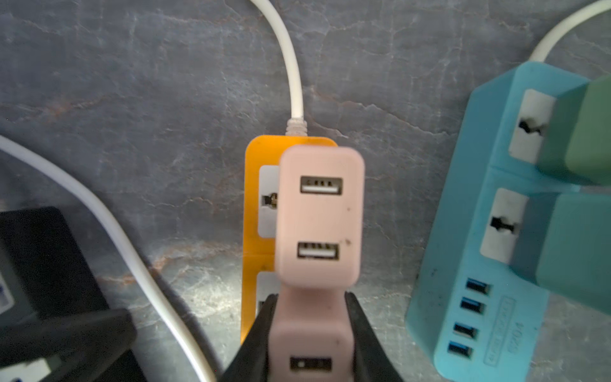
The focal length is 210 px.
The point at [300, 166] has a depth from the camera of 6 centimetres.
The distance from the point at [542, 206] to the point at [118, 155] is 24 centimetres.
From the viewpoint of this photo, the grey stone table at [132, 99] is 14 centimetres away.
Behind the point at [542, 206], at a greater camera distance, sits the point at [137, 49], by 4 centimetres.
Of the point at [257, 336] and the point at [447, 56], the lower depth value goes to the point at [257, 336].
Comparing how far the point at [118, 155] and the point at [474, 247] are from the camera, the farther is the point at [118, 155].
